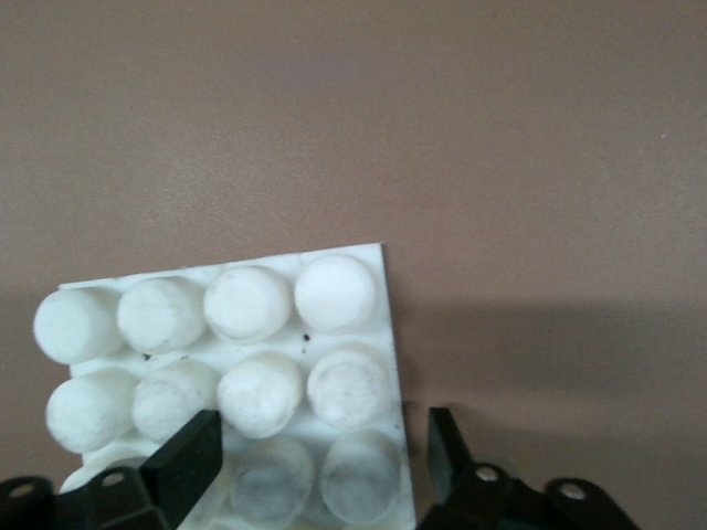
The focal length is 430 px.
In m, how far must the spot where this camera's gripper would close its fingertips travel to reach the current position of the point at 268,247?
0.071

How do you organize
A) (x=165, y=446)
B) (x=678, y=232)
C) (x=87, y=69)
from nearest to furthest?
(x=165, y=446)
(x=678, y=232)
(x=87, y=69)

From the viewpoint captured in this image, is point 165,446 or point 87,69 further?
point 87,69

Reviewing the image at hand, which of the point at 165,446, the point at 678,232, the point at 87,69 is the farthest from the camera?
the point at 87,69

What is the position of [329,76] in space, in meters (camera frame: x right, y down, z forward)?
(-0.010, -0.073, 0.163)

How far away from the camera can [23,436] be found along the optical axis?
0.585 feet

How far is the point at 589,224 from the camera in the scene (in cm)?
15.3

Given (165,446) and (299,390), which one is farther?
(299,390)

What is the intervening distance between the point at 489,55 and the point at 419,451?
0.492ft

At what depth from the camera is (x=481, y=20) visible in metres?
0.157

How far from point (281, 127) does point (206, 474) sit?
0.415 feet

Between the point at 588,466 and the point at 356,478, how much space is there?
8.5cm

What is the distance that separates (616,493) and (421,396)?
0.077 metres

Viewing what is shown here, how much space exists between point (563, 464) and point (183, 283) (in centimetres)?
15.4

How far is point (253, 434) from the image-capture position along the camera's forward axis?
5.76 inches

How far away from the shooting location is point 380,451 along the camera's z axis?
146 mm

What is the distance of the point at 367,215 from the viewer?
162mm

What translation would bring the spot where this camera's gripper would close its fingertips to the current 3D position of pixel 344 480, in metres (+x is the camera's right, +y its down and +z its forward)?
(0.007, 0.012, -0.022)

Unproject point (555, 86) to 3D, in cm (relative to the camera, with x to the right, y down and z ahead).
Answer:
(7.2, -6.6, 15.4)

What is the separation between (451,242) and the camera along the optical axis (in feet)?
0.520

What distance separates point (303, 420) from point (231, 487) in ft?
0.108

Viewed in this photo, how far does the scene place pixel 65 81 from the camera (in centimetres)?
17.4

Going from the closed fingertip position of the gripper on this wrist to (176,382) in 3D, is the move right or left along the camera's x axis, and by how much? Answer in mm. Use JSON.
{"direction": "left", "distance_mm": 52}

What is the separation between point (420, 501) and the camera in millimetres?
162

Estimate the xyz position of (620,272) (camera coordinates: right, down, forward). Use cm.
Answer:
(9.5, 0.2, 15.2)

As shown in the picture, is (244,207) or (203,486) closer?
(203,486)

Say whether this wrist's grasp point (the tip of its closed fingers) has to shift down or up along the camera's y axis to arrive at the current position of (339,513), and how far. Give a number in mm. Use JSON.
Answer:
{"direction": "down", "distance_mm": 23}
